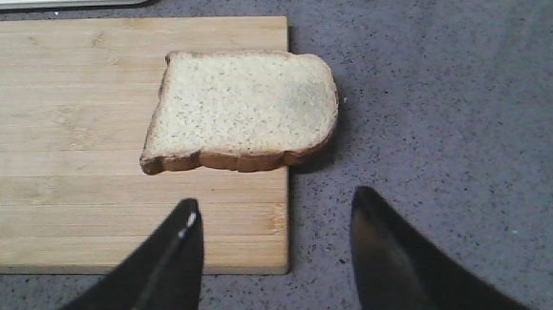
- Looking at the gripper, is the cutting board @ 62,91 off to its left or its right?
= left
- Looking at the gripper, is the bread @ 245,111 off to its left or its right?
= left
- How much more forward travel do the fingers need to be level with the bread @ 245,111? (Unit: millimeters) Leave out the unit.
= 226
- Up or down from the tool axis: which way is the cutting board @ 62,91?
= down
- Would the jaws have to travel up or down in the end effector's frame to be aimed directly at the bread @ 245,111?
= down
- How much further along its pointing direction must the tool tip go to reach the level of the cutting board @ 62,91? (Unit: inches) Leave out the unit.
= 10.6
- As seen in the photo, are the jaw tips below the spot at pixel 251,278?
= no
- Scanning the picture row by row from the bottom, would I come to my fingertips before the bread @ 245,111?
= yes
